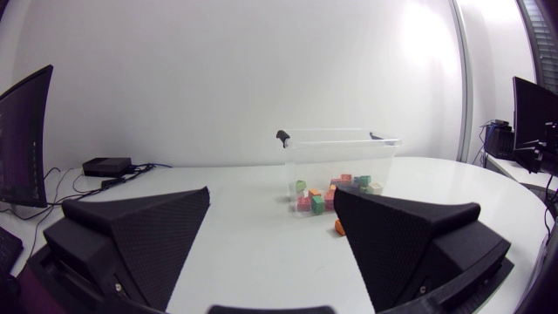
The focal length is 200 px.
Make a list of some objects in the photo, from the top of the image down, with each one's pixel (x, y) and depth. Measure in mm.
clear plastic bin: [319, 161], 397 mm
green block: [364, 180], 419 mm
red block: [329, 199], 426 mm
green block: [317, 203], 426 mm
red block: [303, 203], 424 mm

